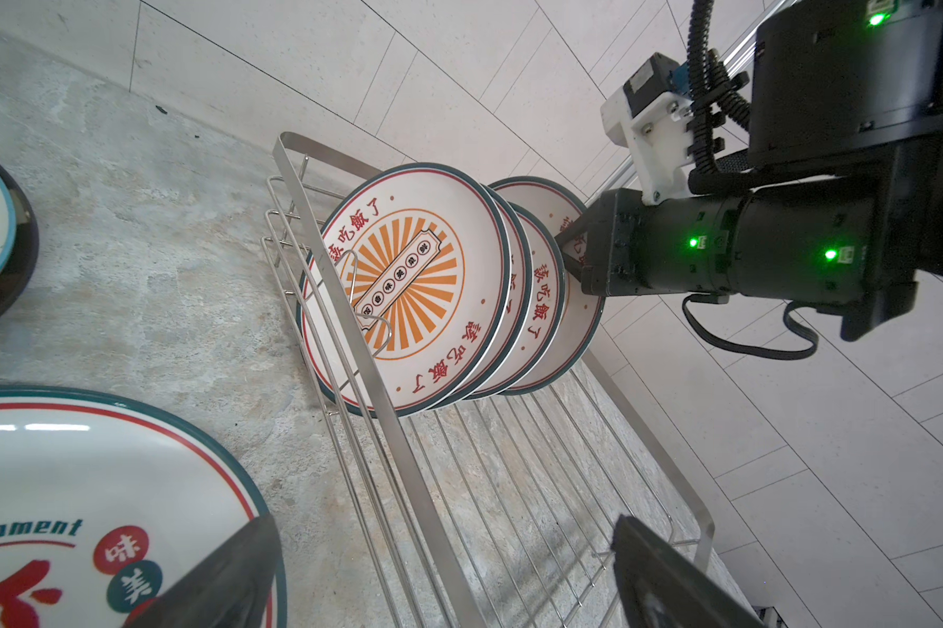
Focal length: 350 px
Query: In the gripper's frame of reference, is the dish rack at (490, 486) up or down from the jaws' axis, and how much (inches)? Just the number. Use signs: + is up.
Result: -7.4
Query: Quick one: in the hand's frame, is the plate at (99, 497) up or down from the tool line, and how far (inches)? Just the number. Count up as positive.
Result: -1.8
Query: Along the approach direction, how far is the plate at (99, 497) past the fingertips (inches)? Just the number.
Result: 2.0
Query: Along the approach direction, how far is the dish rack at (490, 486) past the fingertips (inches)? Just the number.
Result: 7.1
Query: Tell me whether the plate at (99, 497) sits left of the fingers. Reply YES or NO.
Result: YES
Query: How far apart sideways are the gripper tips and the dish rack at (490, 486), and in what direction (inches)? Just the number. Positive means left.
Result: -1.9
